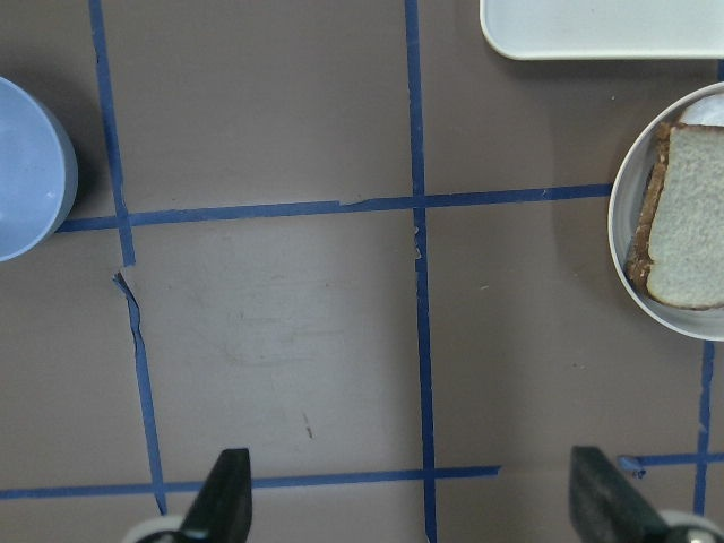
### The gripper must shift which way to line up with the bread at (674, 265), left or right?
right

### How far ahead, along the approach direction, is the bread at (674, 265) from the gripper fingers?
24.6 cm

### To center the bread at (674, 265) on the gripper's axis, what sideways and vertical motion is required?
22.1 cm right, then 3.6 cm up

